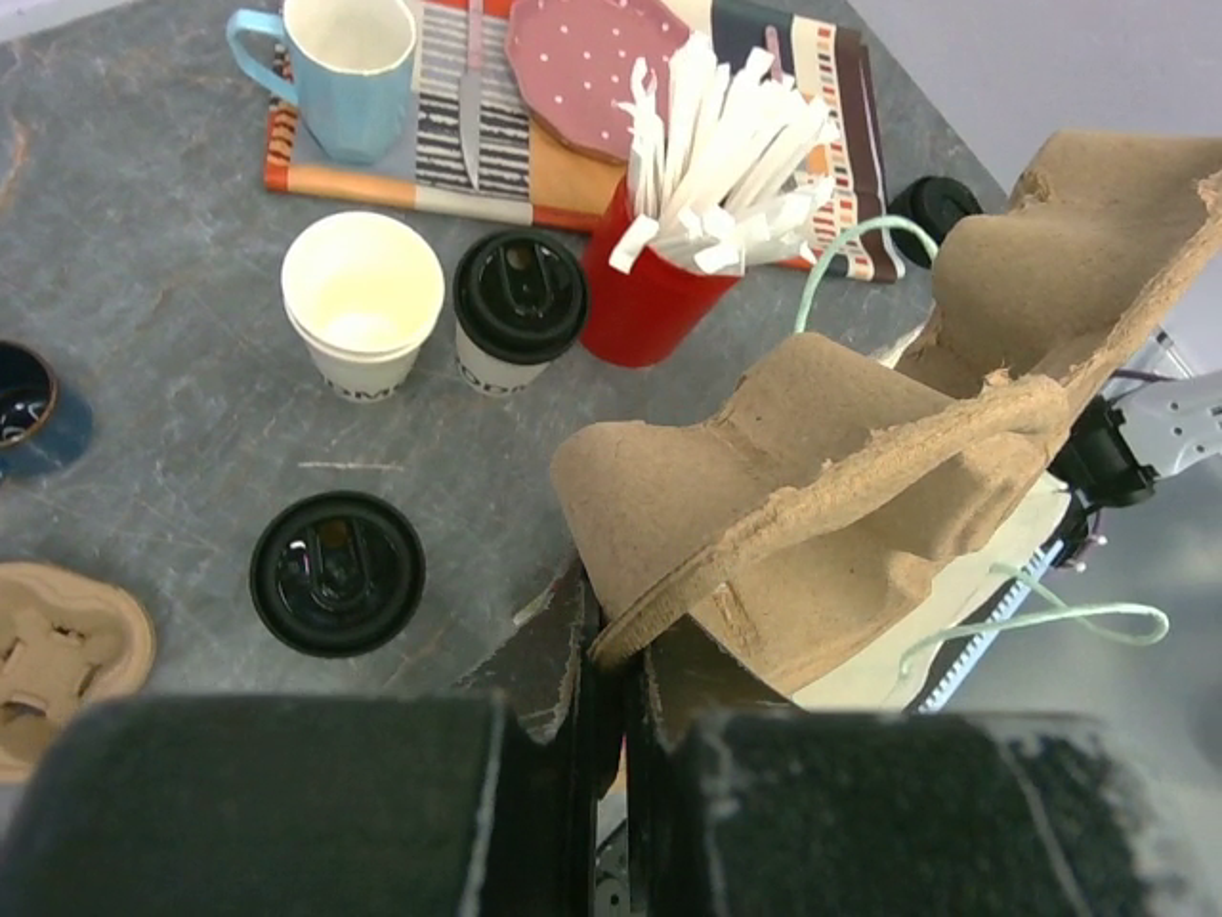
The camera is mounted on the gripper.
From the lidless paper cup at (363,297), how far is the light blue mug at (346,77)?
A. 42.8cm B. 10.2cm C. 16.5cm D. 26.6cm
C
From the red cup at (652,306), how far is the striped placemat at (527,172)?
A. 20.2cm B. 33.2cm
A
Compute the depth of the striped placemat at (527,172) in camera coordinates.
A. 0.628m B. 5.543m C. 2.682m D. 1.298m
A
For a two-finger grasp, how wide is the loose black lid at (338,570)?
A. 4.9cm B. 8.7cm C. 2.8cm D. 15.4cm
B
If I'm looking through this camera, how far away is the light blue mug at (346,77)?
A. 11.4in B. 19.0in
B
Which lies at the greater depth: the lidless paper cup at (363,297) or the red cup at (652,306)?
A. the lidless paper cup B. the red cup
B
